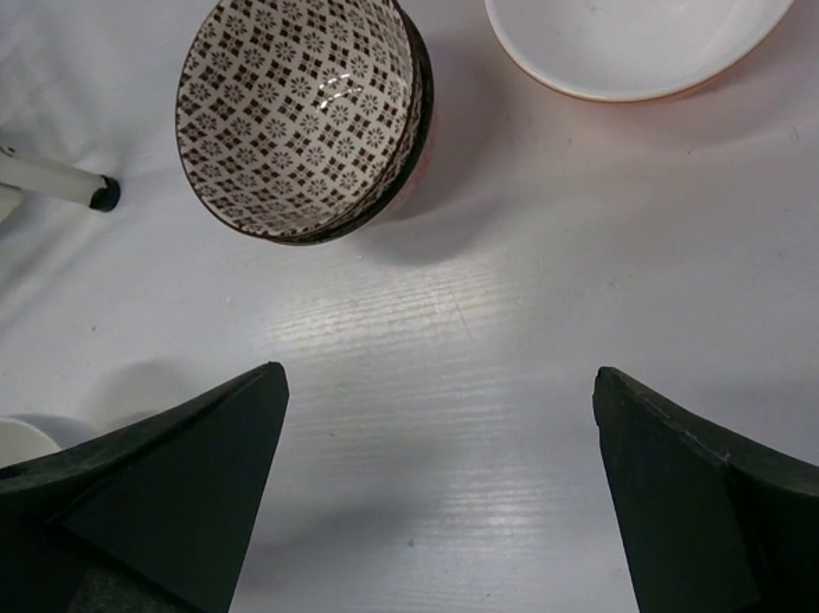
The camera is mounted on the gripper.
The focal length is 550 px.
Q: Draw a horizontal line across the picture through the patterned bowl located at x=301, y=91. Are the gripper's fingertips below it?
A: yes
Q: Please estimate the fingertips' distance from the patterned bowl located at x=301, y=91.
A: approx 19.0 centimetres
